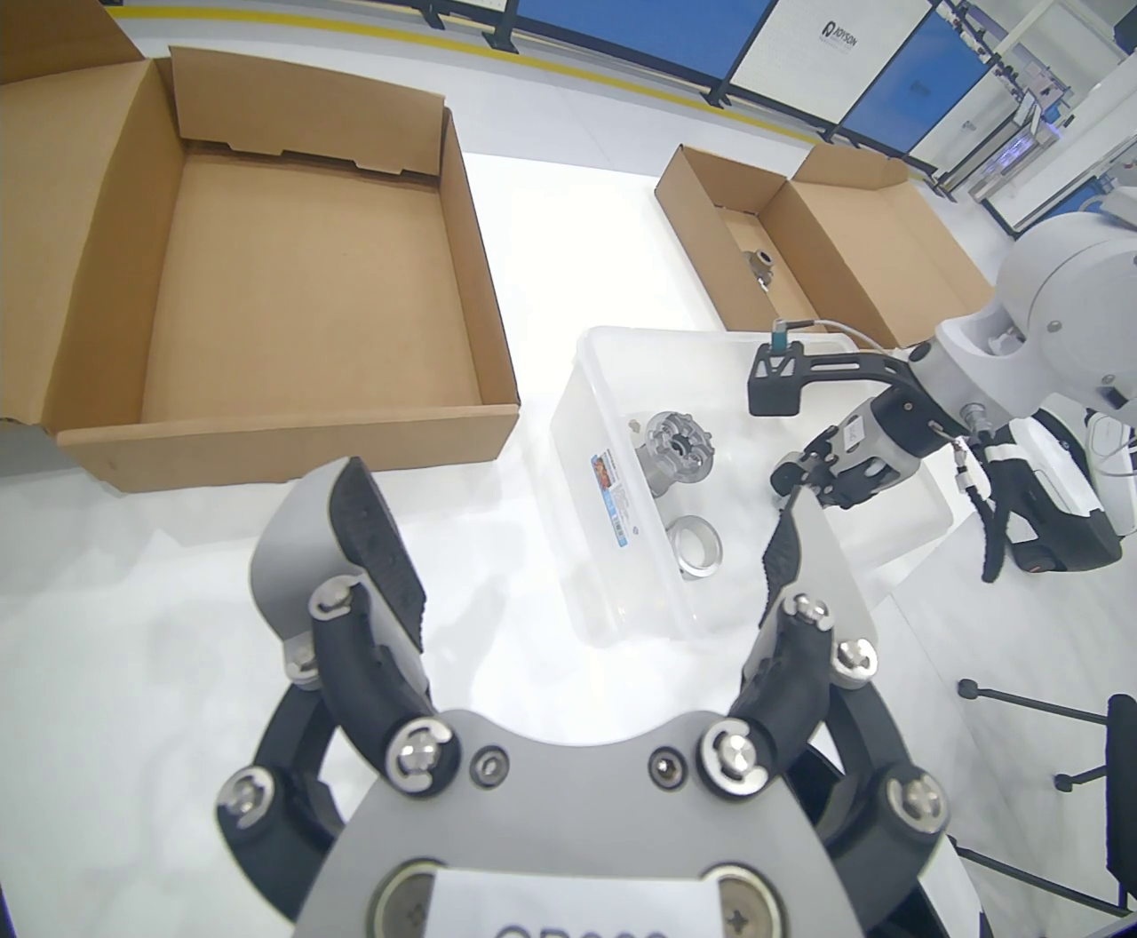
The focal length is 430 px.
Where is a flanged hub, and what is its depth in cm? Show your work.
Location: (679, 442)
Endpoints: (660, 412), (688, 483)
Size in pixels = √((688 - 660)² + (483 - 412)²) = 76 px
Physical size ≈ 5.5 cm
Depth = focal length × physical size / size in pixels = 430 × 5.5 / 76 = 31.1 cm
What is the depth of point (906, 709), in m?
1.02
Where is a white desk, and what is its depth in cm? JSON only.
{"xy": [133, 621], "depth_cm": 20.8}
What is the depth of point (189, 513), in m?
0.23
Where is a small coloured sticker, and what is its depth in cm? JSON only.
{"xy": [613, 485], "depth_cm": 26.4}
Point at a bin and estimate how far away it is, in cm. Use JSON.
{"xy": [584, 579], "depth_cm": 30.1}
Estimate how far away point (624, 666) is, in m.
0.29
